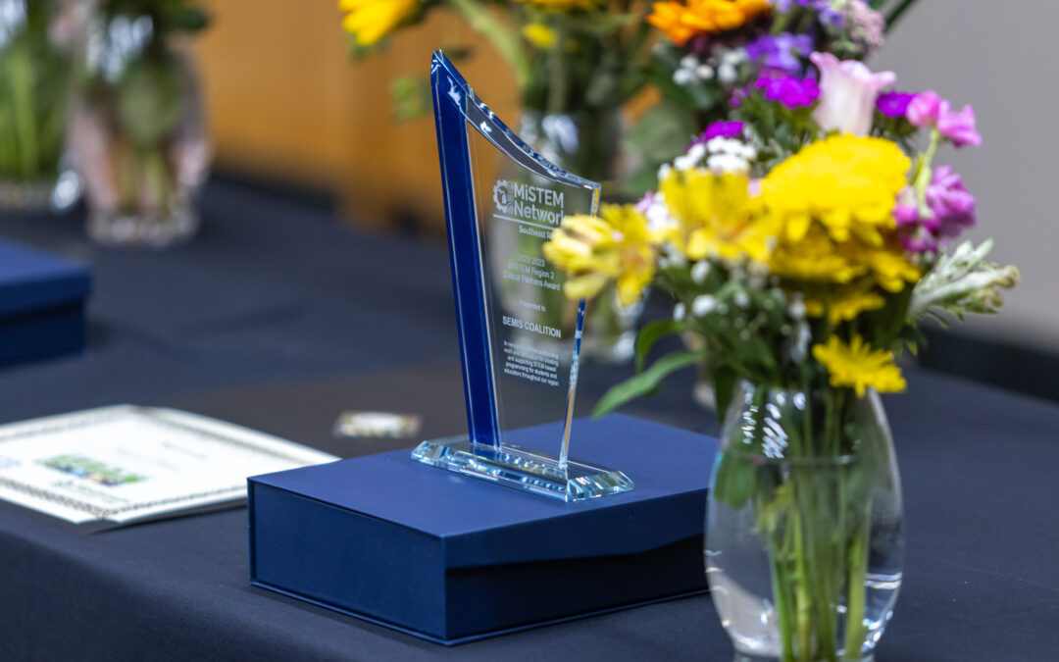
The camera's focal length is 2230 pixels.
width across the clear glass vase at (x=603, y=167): 9.0 centimetres
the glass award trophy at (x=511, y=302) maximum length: 23.3 centimetres
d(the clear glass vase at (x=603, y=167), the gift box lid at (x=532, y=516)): 70.0 centimetres
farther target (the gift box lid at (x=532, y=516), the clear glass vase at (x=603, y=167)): The clear glass vase
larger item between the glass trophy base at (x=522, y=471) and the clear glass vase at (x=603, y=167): The clear glass vase
